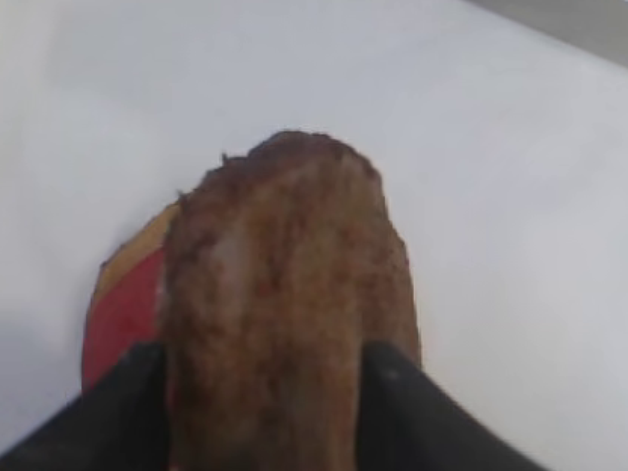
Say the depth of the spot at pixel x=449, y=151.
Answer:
Depth: 223 mm.
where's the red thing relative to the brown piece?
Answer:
The red thing is partly under the brown piece, sticking out on its left side.
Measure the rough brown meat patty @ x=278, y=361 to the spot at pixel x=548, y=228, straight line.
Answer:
Approximately 126 mm.
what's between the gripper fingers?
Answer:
a rough brown patty-like piece
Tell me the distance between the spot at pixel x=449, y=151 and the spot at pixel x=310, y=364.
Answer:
Estimated: 117 mm.
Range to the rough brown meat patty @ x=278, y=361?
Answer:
I'd say 119 mm.
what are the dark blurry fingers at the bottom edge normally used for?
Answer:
gripping and picking things up
